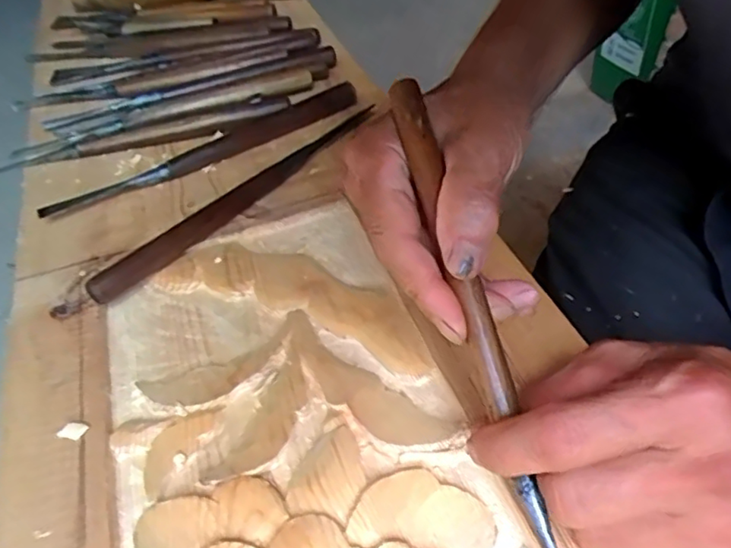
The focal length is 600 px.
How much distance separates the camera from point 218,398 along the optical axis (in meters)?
0.31

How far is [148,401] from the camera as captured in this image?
1.030 ft

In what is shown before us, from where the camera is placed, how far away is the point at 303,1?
2.206 ft

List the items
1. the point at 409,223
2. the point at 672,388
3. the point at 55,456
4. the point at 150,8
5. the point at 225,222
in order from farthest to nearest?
1. the point at 150,8
2. the point at 225,222
3. the point at 55,456
4. the point at 409,223
5. the point at 672,388

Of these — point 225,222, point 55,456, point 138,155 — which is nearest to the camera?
point 55,456

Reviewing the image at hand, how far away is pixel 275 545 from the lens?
0.836 ft

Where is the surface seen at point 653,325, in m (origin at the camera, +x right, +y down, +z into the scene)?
(0.164, 0.030, 0.341)

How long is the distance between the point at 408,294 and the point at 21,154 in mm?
425

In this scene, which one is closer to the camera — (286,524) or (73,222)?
(286,524)

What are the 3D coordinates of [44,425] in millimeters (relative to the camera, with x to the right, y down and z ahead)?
(-165, 78, 308)

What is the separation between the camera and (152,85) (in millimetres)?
551

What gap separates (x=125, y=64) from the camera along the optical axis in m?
0.60

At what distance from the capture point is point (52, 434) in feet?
0.99

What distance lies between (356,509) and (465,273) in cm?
11.6

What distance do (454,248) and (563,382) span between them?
74mm

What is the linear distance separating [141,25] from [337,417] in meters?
0.57

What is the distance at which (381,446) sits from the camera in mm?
287

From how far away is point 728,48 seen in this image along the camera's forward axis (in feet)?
0.94

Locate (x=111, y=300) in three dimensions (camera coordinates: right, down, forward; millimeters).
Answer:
(-155, 17, 366)

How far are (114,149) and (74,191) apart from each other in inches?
2.01

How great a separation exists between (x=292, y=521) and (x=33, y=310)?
0.22 m

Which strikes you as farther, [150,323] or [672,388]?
[150,323]

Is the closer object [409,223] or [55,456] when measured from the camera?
[409,223]
